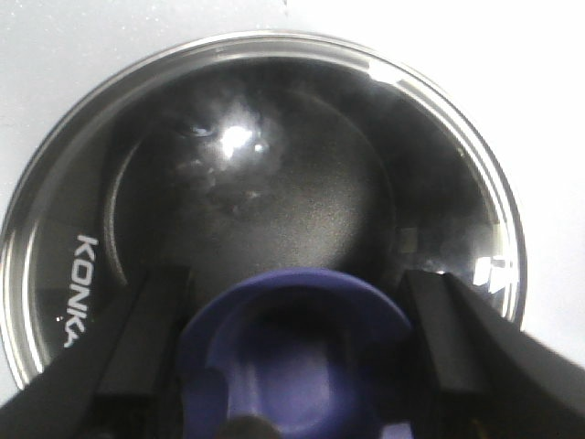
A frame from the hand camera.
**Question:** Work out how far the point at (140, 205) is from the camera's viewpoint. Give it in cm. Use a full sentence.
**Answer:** The distance from the camera to the point at (140, 205) is 21.4cm.

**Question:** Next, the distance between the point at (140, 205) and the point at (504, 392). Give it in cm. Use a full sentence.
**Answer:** The 3D distance between the point at (140, 205) and the point at (504, 392) comes to 17.8cm.

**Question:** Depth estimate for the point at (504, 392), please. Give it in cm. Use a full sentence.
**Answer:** The point at (504, 392) has a depth from the camera of 7.7cm.

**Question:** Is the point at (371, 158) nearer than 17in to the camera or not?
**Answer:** yes

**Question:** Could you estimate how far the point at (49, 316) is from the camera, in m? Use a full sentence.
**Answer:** From the lens, the point at (49, 316) is about 0.155m away.

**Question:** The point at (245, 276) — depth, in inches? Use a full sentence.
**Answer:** From the lens, the point at (245, 276) is about 9.0in away.

